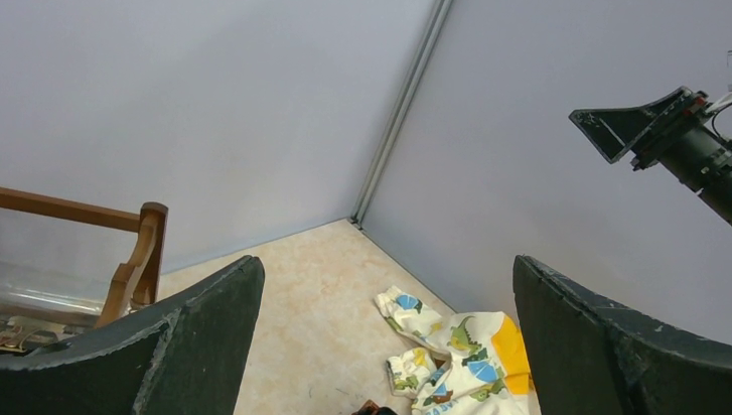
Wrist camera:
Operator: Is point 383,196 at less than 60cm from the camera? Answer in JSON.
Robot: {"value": false}
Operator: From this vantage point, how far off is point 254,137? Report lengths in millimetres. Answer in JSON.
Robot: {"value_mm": 806}
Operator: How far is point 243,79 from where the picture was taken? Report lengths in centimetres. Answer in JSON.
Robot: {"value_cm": 72.0}
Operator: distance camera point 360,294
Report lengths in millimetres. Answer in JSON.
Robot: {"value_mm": 953}
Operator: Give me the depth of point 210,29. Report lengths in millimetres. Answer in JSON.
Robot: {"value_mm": 634}
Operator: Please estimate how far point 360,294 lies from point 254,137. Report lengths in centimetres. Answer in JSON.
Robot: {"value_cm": 40.0}
